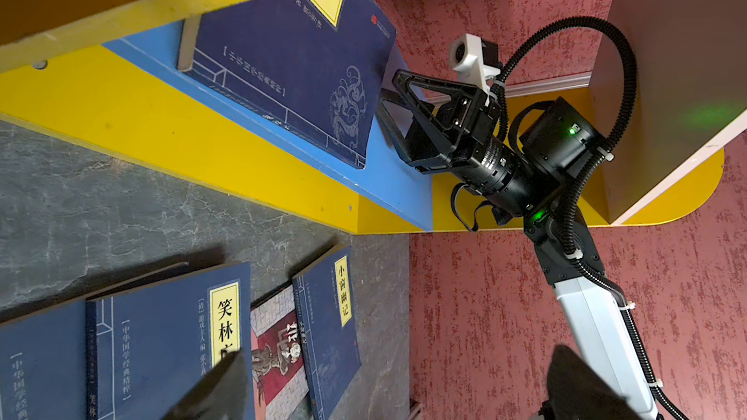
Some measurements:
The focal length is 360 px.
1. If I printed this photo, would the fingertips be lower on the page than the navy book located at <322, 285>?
Yes.
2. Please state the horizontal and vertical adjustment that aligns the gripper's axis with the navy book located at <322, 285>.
Left: 0.099 meters, down: 0.274 meters.
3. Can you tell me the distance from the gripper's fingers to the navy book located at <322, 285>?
~0.425 meters.
